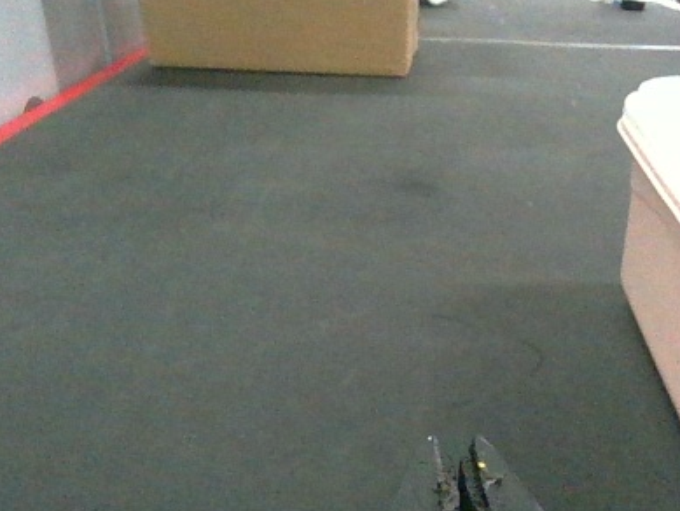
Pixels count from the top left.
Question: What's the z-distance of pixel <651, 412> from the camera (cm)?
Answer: 42.9 centimeters

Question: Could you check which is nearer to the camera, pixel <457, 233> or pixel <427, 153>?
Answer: pixel <457, 233>

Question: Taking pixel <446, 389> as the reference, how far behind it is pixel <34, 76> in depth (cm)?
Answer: 63.2 centimeters

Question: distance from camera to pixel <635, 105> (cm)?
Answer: 47.5 centimeters

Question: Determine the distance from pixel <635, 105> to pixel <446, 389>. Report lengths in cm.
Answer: 23.2 centimeters

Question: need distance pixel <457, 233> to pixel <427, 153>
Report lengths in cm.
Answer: 23.0 centimeters

